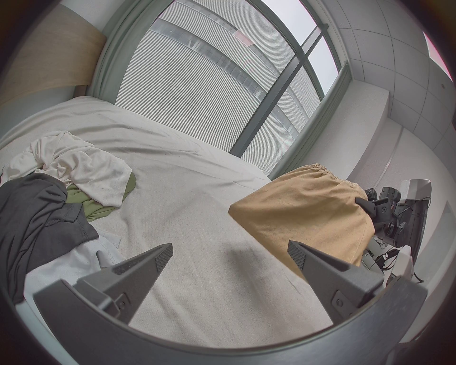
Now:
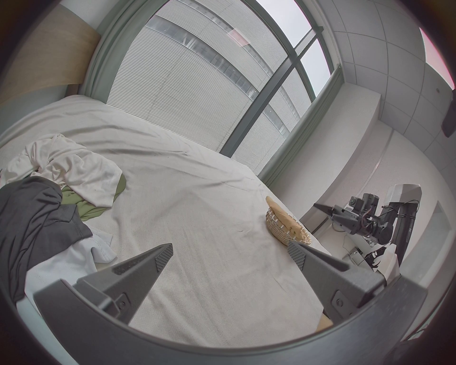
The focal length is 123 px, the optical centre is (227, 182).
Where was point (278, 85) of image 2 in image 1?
[286, 84]
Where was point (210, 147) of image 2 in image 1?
[220, 148]
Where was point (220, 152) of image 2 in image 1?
[230, 152]
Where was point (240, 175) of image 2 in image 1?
[251, 175]
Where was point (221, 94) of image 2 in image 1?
[230, 94]
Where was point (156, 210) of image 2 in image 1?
[168, 210]
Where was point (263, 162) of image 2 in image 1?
[273, 162]
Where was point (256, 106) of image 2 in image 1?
[264, 107]
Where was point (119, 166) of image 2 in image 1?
[129, 164]
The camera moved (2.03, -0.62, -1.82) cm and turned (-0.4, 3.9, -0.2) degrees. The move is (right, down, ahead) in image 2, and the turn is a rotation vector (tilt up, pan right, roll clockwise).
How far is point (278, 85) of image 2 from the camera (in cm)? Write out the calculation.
Same point in image 1: (286, 84)
Lens distortion: too large to triangulate
Estimated depth ≈ 114.7 cm
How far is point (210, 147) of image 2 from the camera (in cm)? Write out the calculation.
Same point in image 1: (220, 148)
Lens distortion: small
Without the rotation = (220, 148) rotated by (0.4, -3.9, 0.2) degrees = (212, 147)
Parallax in x = 212 - 210 = 2 px, too small to triangulate
Estimated depth ≈ 142.0 cm
